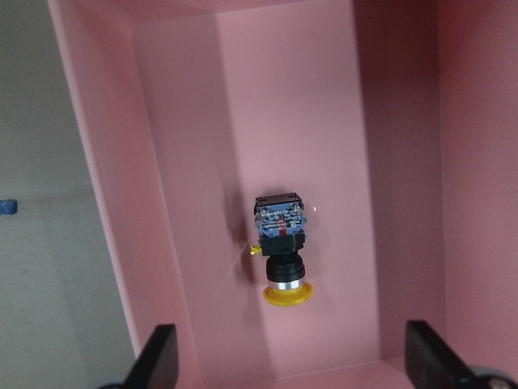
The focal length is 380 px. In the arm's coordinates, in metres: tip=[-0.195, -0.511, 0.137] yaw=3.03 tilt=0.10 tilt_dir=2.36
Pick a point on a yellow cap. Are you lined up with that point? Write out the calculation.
Yellow cap: at (286, 297)
Going straight down, the gripper lands at: (266, 253)
Error right in the image ≈ 0.014 m
Error up in the image ≈ -0.034 m
Image right, in the arm's axes = (cos(yaw), sin(yaw)) = (cos(3.03), sin(3.03)) = (-0.994, 0.111)
Image up, in the arm's axes = (-sin(yaw), cos(yaw)) = (-0.111, -0.994)
Move = error right × image right + error up × image up = 0.014 × (-0.994, 0.111) + (-0.034) × (-0.111, -0.994) = (-0.010, 0.035) m
Target = tip + move = (-0.195, -0.511) + (-0.010, 0.035) = (-0.205, -0.476) m
Distance to move = √((-0.010)² + 0.035²) = 0.036 m
Lined up (within 0.02 m)? 0.036 ≥ 0.02, so no
